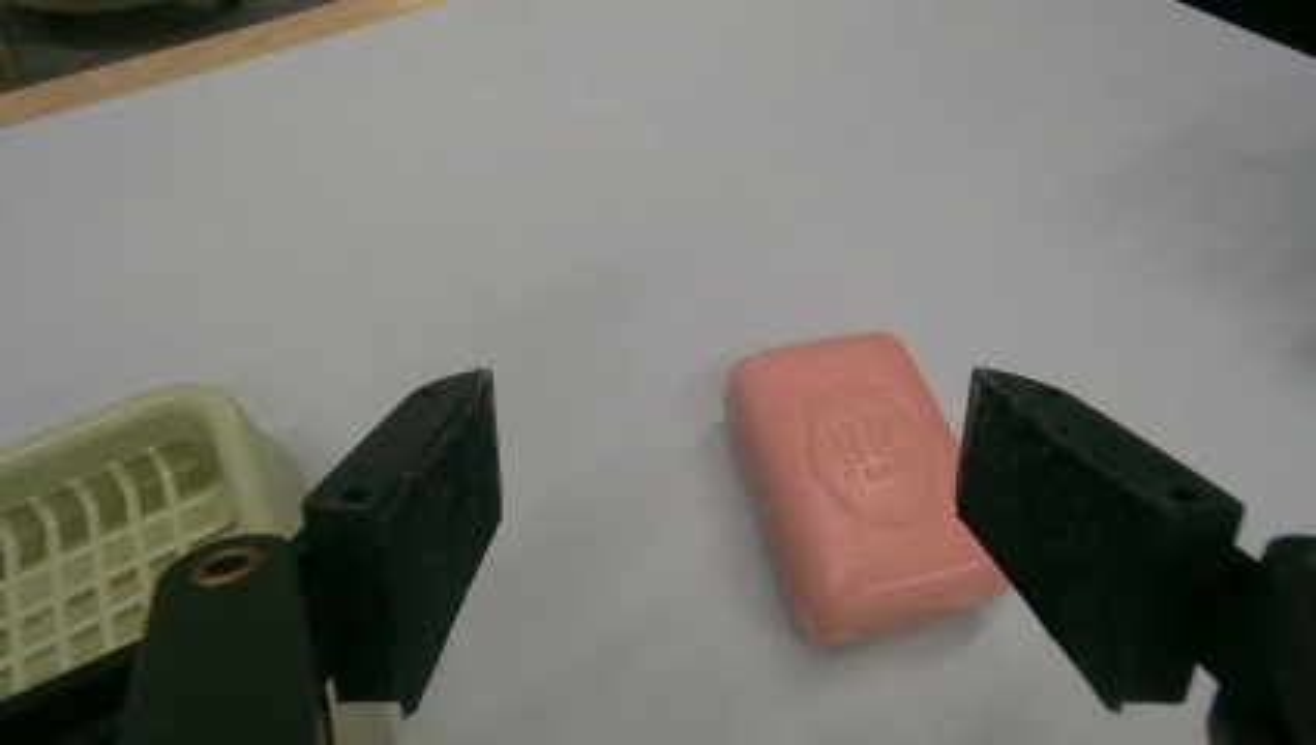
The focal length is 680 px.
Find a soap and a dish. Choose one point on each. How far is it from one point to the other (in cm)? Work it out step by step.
Soap: pixel (861, 479), depth ≈ 16.4 cm
Dish: pixel (107, 513), depth ≈ 16.9 cm
Difference in the image plane ≈ 18.9 cm
Depth difference = 16.9 − 16.4 = 0.5 cm
Distance = √(difference in the image plane² + depth difference²) = √(18.9² + 0.5²) = 18.9 cm
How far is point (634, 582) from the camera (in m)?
0.18
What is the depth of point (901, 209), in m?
0.26
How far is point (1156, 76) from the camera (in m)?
0.32
